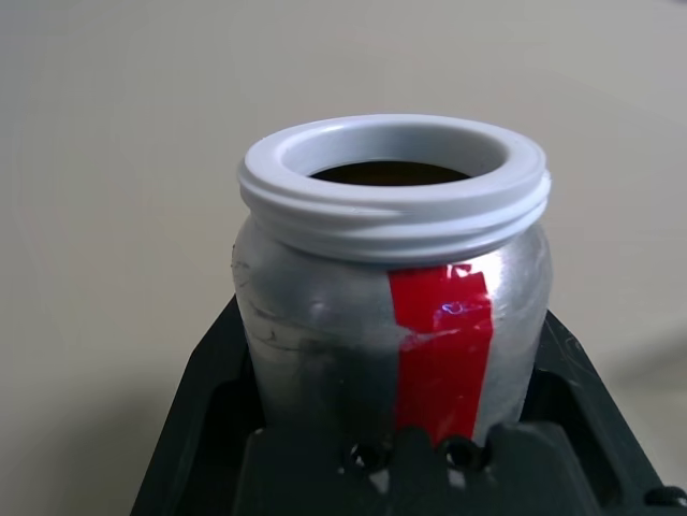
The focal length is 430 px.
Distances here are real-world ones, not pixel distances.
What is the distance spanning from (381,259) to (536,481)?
3.6cm

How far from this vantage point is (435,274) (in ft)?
0.217

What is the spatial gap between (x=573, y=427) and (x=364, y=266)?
0.048 m

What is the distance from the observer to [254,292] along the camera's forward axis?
2.90 inches

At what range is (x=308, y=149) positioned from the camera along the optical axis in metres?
0.094

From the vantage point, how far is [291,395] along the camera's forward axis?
0.076 metres

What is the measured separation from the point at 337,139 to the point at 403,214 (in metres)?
0.043

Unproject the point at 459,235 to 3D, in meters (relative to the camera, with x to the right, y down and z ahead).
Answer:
(0.018, -0.004, 0.064)

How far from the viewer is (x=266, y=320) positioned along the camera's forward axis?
0.073 meters

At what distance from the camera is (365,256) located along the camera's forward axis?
64 millimetres

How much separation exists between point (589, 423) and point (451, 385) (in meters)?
0.025

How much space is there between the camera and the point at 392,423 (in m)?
0.072

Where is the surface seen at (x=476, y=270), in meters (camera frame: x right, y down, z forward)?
(0.021, 0.002, 0.068)

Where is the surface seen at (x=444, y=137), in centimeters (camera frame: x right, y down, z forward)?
(2.2, -2.7, 9.4)

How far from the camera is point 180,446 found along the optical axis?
0.071 meters

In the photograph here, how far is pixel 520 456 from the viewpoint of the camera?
0.057m

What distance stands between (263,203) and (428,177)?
4.6 centimetres

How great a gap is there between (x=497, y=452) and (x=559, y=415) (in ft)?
0.090
